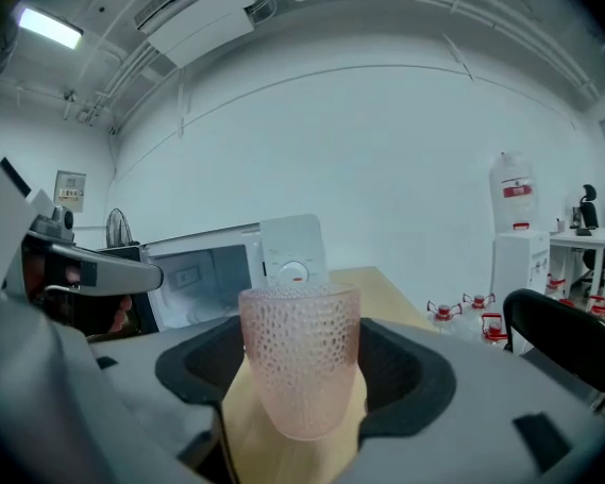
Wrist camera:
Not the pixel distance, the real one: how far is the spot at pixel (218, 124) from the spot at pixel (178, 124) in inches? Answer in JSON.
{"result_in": 21.1}
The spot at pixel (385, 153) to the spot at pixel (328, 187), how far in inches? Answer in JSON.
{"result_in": 15.3}
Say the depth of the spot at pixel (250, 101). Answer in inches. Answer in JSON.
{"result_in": 36.3}
